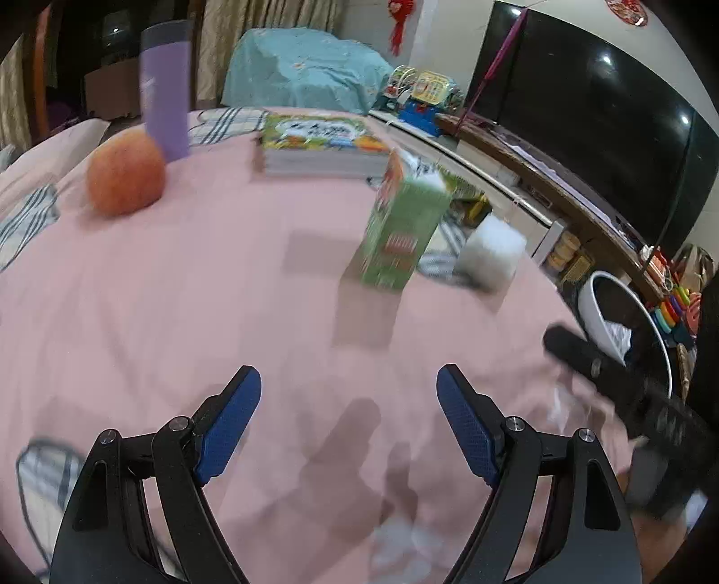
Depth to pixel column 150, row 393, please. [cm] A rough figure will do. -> Close to 11 cm.
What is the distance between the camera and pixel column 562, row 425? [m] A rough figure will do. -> About 0.14 m.
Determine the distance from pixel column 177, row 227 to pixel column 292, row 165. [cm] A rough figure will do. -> roughly 14 cm
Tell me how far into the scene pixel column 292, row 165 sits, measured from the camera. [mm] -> That's 273 mm.
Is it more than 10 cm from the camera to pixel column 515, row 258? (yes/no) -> yes
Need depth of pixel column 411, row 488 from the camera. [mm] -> Estimated at 110 mm.
